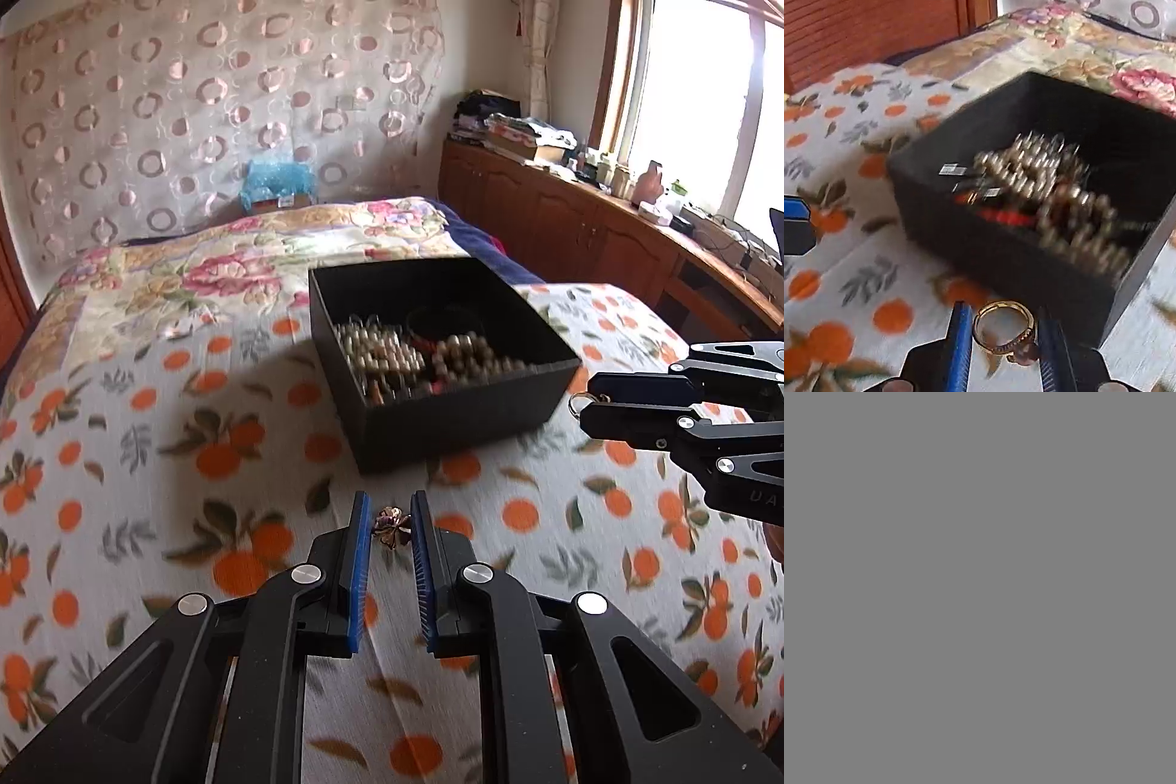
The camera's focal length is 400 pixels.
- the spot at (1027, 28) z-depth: 1.213 meters
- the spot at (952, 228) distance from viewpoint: 0.184 meters
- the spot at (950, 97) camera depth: 0.358 meters
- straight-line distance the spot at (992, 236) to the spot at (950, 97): 0.225 meters
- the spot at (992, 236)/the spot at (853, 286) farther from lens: The spot at (853, 286)
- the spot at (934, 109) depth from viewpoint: 0.343 meters
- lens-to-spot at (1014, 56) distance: 1.068 meters
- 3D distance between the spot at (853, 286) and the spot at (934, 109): 0.186 meters
